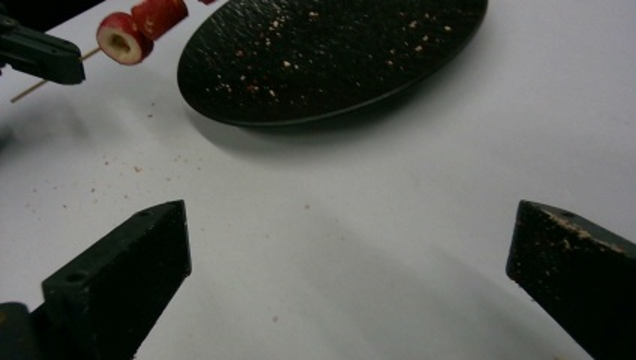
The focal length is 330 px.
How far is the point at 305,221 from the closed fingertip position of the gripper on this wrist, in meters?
0.04

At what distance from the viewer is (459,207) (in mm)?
138

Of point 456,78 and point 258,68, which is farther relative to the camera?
point 258,68

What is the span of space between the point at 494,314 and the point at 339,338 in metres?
0.05

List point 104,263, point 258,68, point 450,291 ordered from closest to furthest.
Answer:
point 104,263 < point 450,291 < point 258,68

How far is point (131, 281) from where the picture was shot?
0.213ft

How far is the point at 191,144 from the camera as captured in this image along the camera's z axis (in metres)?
0.21

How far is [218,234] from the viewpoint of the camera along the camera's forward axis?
6.36 inches

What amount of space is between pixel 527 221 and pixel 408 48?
0.14 m

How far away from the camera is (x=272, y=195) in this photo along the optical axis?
0.550 ft

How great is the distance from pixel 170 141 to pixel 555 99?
8.83 inches

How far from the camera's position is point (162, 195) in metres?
0.19

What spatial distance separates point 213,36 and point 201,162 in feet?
0.38

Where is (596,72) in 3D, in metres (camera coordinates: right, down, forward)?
(0.139, -0.053, 0.161)

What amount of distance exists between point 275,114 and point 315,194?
4.9 cm

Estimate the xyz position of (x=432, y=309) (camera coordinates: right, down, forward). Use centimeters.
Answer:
(4.2, 4.7, 11.7)

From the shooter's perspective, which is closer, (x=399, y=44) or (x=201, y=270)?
(x=201, y=270)

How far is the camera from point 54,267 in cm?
17.7

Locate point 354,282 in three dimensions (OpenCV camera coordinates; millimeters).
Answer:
(15, 41, 130)

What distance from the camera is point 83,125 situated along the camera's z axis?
26.4cm

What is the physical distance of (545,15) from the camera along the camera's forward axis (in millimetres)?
196

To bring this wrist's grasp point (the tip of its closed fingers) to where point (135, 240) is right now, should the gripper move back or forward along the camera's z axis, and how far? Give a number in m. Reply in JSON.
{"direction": "back", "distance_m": 0.045}

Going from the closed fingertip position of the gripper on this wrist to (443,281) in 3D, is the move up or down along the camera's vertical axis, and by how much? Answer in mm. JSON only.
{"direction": "down", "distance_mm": 32}

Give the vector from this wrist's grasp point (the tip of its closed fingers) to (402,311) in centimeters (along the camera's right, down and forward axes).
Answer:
(2.2, 4.2, 0.7)

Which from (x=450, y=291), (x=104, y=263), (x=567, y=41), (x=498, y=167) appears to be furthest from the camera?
(x=567, y=41)

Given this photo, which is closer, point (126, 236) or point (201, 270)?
point (126, 236)

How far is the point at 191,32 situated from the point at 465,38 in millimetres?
256
